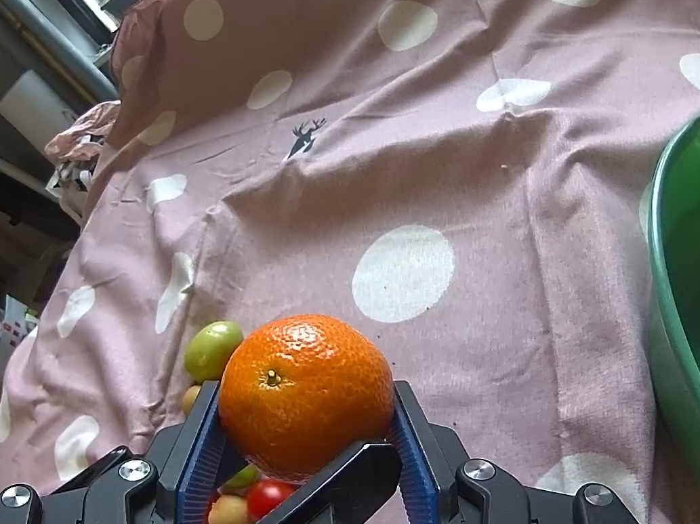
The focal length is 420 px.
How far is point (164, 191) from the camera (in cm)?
46.5
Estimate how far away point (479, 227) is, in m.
0.25
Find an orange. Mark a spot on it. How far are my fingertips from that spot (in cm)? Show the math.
Where the fingertips would meet: at (311, 399), depth ~ 12.9 cm
Orange: at (306, 396), depth ~ 9.5 cm
Ahead = object depth - fingertip depth = 9.5 - 12.9 = -3.4 cm
Right of the fingertips ~ -0.1 cm
Down from the fingertips ~ -1.0 cm
Total distance = sqrt(ahead**2 + right**2 + down**2) = sqrt((-3.4)**2 + (-0.1)**2 + (-1.0)**2) = 3.5 cm
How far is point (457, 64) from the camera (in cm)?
33.2
